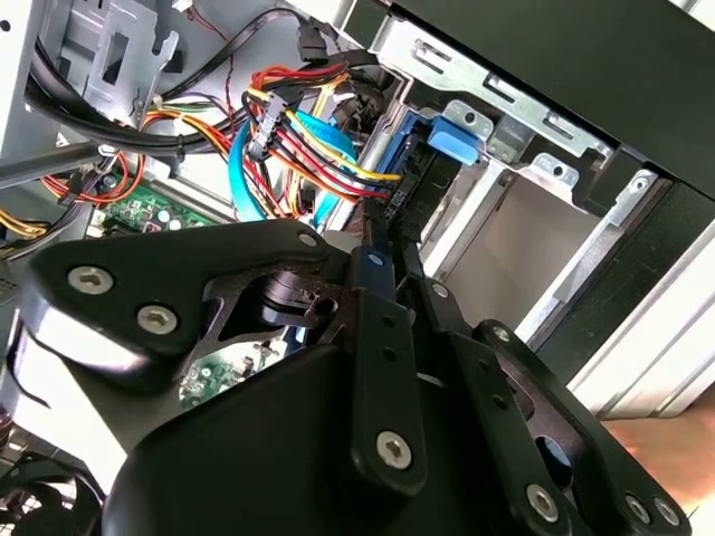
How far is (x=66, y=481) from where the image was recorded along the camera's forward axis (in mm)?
351

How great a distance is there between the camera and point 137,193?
1.044 feet

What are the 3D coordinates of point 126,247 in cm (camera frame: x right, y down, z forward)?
(-4.1, -0.3, 7.9)

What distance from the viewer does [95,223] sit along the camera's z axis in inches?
12.69

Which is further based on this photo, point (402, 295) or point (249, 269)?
point (402, 295)

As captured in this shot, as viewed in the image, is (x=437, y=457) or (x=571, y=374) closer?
(x=437, y=457)

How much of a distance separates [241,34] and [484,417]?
0.945 ft

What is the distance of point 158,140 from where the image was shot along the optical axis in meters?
0.252

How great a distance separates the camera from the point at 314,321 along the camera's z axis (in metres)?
0.114

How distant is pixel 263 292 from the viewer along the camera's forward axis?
0.110m

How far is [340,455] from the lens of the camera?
6.4 centimetres

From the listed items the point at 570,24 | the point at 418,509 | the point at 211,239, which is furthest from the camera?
the point at 570,24

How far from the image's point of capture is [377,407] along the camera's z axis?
0.228 ft

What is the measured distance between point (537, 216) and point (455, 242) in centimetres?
10.2

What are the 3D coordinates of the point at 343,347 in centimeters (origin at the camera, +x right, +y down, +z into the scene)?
(-0.2, 1.6, 8.9)

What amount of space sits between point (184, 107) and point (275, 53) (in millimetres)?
69

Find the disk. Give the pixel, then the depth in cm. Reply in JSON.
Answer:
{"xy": [416, 178], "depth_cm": 16.4}
